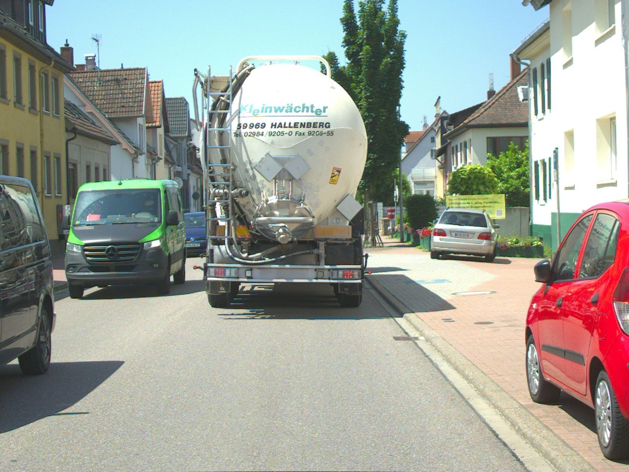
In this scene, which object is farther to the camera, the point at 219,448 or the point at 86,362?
the point at 86,362

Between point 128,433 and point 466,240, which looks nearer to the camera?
point 128,433

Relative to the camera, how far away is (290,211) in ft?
62.9

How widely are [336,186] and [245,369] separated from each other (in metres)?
6.44

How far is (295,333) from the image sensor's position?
17494mm

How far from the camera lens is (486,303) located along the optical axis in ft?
70.6

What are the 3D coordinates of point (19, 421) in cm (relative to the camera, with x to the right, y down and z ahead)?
(-221, 138, 1006)

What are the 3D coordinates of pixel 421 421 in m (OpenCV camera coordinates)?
(0.80, 1.39, 10.15)

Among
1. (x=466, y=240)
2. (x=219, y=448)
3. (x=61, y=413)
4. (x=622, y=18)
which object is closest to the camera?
(x=219, y=448)

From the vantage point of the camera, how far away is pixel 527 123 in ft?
249

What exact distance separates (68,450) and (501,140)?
7125 cm

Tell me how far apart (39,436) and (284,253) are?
1037 cm

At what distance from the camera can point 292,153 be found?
1914cm

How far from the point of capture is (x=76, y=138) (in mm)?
48538

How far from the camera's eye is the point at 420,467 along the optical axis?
26.9 ft

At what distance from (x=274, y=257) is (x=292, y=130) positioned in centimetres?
183

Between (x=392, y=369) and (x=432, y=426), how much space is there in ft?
11.9

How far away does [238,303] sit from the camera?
21516 millimetres

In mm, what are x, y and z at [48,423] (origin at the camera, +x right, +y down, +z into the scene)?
(-1963, 1375, 9904)

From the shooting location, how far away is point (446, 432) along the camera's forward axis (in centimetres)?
968

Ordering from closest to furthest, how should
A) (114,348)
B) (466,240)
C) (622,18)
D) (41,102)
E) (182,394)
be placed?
1. (182,394)
2. (114,348)
3. (622,18)
4. (466,240)
5. (41,102)

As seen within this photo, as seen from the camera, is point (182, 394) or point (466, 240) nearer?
point (182, 394)

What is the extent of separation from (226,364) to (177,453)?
5.07 m
